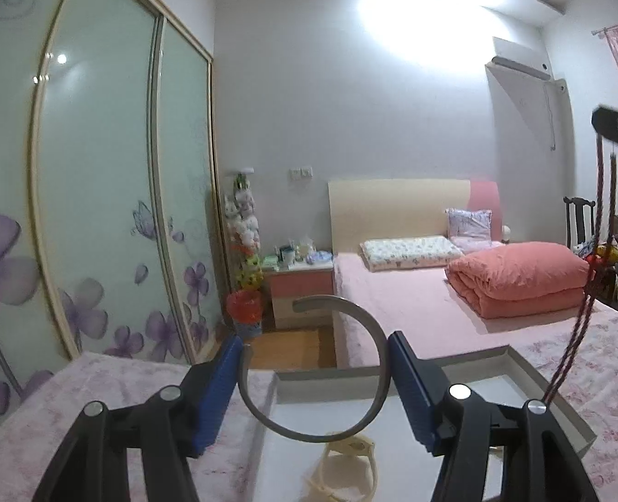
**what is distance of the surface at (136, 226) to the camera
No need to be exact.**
45 inches

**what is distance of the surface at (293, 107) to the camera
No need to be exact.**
79 inches

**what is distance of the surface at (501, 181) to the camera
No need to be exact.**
79 inches

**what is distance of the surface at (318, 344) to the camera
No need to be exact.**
69 inches

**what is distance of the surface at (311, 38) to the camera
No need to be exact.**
73 inches

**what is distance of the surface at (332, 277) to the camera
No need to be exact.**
74 inches

